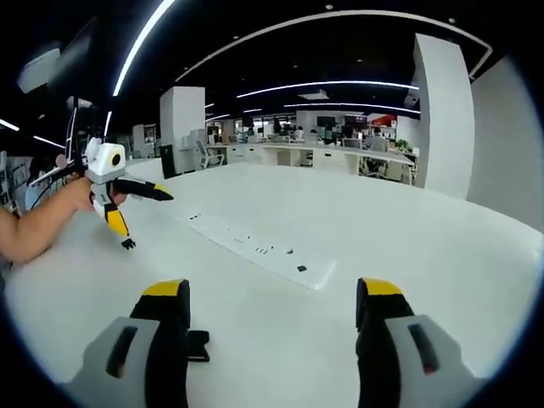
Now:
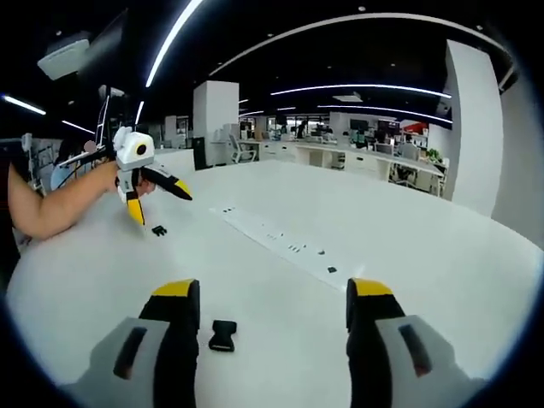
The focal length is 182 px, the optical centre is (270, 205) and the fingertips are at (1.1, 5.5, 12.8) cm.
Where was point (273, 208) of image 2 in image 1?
[240, 211]
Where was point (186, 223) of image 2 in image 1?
[156, 234]
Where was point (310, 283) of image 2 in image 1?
[283, 285]
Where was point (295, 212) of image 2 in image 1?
[262, 213]
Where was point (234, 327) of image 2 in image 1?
[207, 337]
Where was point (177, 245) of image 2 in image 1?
[152, 256]
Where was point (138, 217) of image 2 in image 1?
[119, 229]
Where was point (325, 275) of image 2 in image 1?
[295, 275]
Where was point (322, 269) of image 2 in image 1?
[292, 268]
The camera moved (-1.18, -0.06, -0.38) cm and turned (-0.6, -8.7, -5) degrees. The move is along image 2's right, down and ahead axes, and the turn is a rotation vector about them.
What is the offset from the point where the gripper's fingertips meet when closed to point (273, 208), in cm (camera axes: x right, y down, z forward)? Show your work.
In image 1: (240, 211)
Lens distortion: small
With the camera's turn undone = (240, 211) rotated by (0.6, 8.7, 5) degrees = (268, 208)
Shift in x = 268 - 273 = -5 px, too small to triangulate
Depth by eye ≈ 36.2 cm
Right of the camera = (x - centre x) × depth / focal length = (273 - 270) × 36.2 / 182 = 0.6 cm
Down from the camera = (y - centre y) × depth / focal length = (208 - 205) × 36.2 / 182 = 0.6 cm
From the fingertips = (right, down, depth) - fingertips = (0.6, 0.6, 36.2) - (1.1, 5.5, 12.8) = (-0.5, -4.9, 23.4) cm
Would the fingertips close on that exact spot? no
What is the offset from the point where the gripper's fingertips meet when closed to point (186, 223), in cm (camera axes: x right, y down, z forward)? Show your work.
In image 1: (156, 234)
Lens distortion: too large to triangulate
Depth by eye ≈ 29.6 cm
Right of the camera ≈ -15.0 cm
Down from the camera ≈ 3.3 cm
From the fingertips = (right, down, depth) - fingertips = (-15.0, 3.3, 29.6) - (1.1, 5.5, 12.8) = (-16.1, -2.2, 16.8) cm
Would the fingertips close on that exact spot? no
